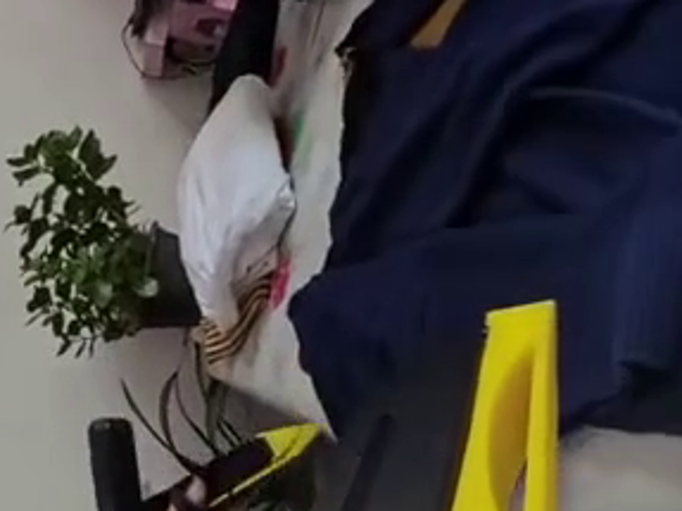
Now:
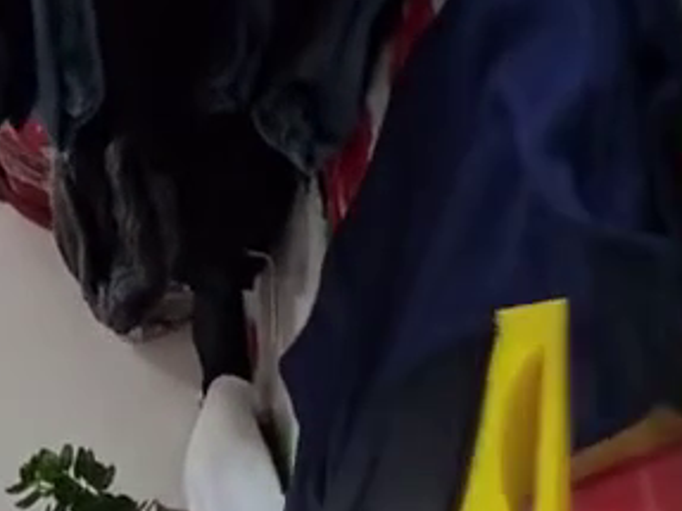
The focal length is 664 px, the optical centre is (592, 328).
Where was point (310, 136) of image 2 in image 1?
out of view
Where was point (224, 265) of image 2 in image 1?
out of view
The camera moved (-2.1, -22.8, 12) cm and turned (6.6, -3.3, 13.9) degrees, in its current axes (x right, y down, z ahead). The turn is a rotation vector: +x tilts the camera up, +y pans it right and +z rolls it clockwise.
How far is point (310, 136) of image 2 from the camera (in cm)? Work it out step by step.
Same point in image 1: out of view, so can't triangulate
Depth ≈ 51.2 cm
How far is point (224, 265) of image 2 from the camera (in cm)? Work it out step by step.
Same point in image 1: out of view, so can't triangulate
Depth ≈ 78.1 cm
